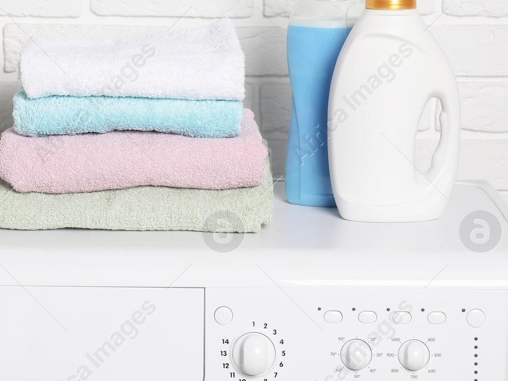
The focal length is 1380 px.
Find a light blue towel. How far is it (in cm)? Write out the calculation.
Location: (124, 115)
Edges: (13, 115), (239, 117)
Apparent size = √((239 − 13)² + (117 − 115)²) = 226 px
Physical size ≈ 23.8 cm
Distance = focal length × physical size ÷ apparent size = 1380 × 23.8 ÷ 226 = 145.3 cm
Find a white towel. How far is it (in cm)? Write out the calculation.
Location: (138, 64)
Edges: (18, 69), (245, 62)
Apparent size = √((245 − 18)² + (69 − 62)²) = 227 px
Physical size ≈ 23.8 cm
Distance = focal length × physical size ÷ apparent size = 1380 × 23.8 ÷ 227 = 144.7 cm
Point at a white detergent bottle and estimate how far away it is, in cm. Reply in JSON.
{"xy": [390, 110], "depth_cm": 147.9}
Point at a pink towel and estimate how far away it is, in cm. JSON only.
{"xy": [131, 160], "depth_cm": 143.2}
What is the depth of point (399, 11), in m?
1.476
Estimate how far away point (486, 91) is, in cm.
174.1
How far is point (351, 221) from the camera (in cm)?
150.5
